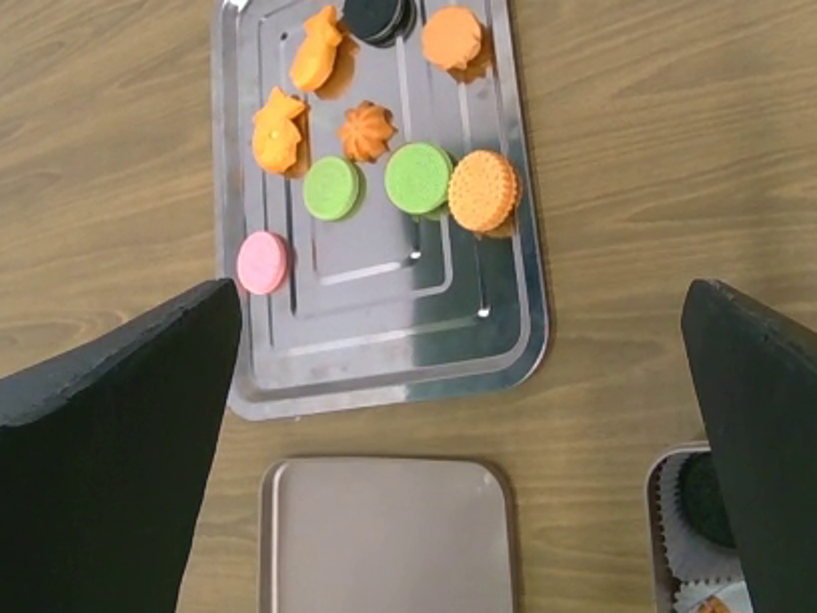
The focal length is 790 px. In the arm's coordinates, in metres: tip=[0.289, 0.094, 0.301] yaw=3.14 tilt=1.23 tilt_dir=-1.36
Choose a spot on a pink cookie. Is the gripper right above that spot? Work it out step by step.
Pink cookie: at (261, 265)
Spot straight below the gripper: (757, 403)
Gap right in the picture ≈ -0.325 m
Gap up in the picture ≈ 0.108 m
Picture right, in the arm's axes = (cos(yaw), sin(yaw)) = (cos(3.14), sin(3.14)) = (-1.000, 0.002)
Picture up, in the arm's axes = (-sin(yaw), cos(yaw)) = (-0.002, -1.000)
Move = gap right · picture right + gap up · picture up = -0.325 · (-1.000, 0.002) + 0.108 · (-0.002, -1.000) = (0.325, -0.109) m
Goal = tip + move = (0.289, 0.094) + (0.325, -0.109) = (0.614, -0.015) m
Distance to move = √(0.325² + (-0.109)²) = 0.343 m
Lined up (within 0.02 m)? 0.343 ≥ 0.02, so no
